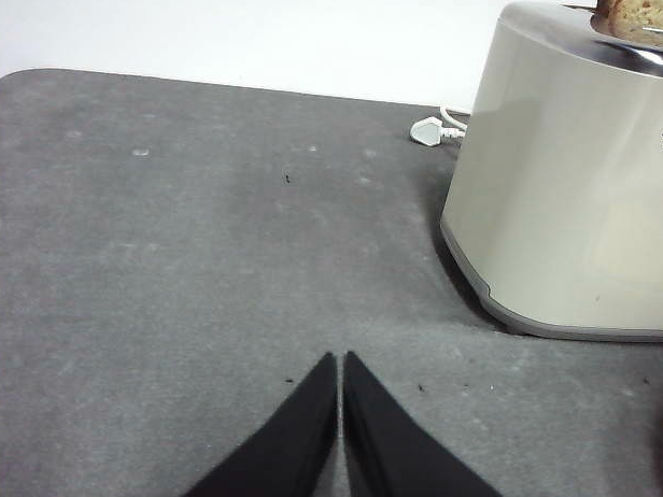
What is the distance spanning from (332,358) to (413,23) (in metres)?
0.67

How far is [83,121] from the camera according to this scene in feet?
1.76

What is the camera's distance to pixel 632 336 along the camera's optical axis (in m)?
0.31

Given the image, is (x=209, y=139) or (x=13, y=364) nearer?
(x=13, y=364)

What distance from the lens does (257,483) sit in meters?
0.07

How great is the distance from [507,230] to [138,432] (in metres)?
0.23

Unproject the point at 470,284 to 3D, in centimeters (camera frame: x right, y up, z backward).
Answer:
(10.5, -2.7, -36.6)

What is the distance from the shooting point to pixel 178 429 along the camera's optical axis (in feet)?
0.79

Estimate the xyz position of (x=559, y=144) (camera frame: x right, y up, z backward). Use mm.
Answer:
(119, 54, -254)

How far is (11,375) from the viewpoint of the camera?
0.25 meters

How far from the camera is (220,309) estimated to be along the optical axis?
313 mm

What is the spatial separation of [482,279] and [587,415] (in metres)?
0.10

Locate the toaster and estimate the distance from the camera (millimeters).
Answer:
[568,172], 254 millimeters

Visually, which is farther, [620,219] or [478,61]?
[478,61]

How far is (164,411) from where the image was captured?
24.7cm

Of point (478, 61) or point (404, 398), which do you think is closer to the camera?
point (404, 398)

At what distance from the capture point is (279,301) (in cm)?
32.6

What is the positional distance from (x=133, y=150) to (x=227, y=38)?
0.882 ft
